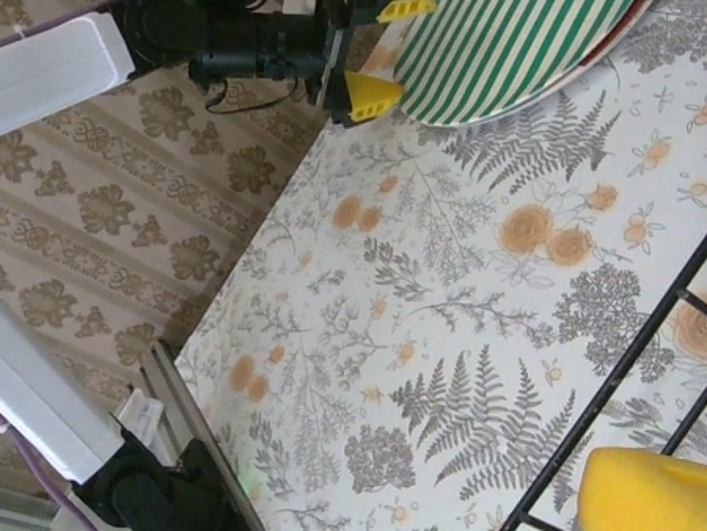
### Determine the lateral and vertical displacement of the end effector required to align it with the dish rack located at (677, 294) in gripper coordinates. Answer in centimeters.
It's 16.0 cm to the right and 4.6 cm down in the gripper's frame.

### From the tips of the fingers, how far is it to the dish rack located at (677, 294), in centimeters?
My estimate: 21.6 cm.

